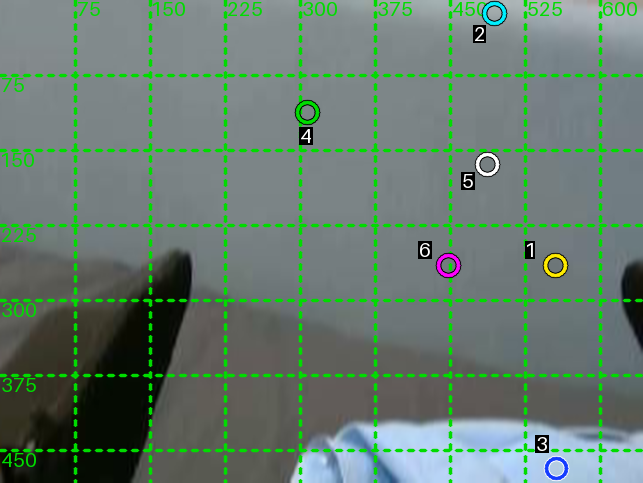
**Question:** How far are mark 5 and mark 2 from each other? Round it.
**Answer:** 14 cm

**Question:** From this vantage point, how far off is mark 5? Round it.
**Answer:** 74 cm

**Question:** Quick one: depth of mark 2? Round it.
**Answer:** 72 cm

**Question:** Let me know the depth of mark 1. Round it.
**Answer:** 74 cm

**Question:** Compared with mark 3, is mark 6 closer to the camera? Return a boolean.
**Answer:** False

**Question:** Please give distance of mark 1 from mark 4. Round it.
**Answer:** 37 cm

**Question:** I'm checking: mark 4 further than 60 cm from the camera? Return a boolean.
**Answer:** True

